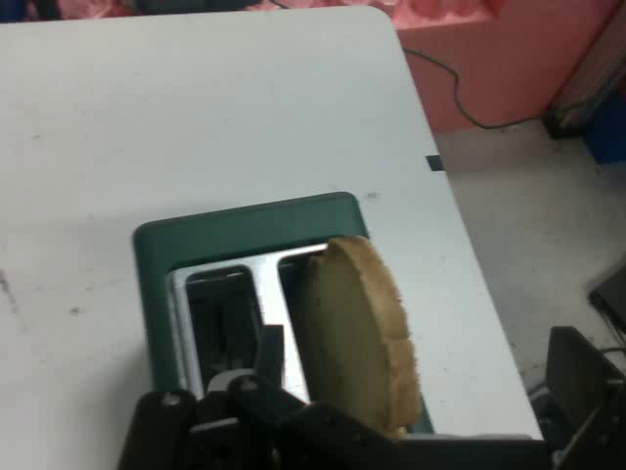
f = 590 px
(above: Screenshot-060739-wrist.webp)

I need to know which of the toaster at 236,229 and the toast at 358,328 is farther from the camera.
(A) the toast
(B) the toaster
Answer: (B) the toaster
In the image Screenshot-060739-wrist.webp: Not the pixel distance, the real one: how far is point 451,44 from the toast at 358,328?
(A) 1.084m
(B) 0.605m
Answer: (A) 1.084m
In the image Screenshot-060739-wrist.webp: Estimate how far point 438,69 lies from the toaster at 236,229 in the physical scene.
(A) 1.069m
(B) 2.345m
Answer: (A) 1.069m
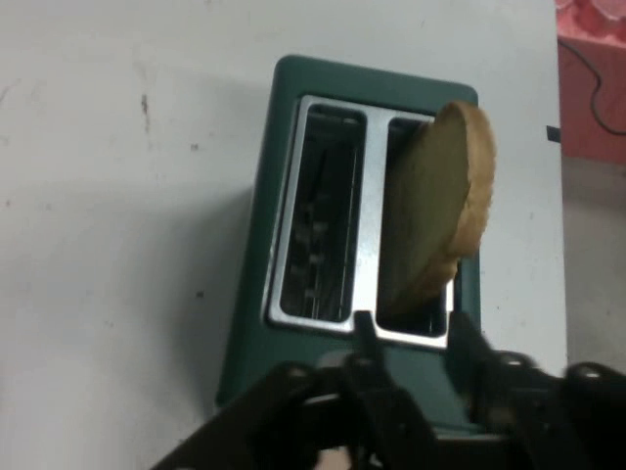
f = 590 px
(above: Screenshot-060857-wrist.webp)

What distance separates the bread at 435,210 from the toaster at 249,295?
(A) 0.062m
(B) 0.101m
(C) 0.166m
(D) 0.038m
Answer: (B) 0.101m
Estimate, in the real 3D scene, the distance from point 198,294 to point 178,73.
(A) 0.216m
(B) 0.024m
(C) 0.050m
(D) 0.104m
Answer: (A) 0.216m
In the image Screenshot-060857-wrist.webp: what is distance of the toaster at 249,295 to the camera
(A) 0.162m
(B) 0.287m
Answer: (B) 0.287m
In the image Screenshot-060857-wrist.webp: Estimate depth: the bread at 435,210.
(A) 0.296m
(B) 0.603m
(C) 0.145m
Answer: (A) 0.296m
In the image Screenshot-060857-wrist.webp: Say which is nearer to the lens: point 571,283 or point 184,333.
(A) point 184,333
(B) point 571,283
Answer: (A) point 184,333
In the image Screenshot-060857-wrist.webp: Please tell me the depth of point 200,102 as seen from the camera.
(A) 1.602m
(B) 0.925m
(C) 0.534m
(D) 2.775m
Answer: (C) 0.534m
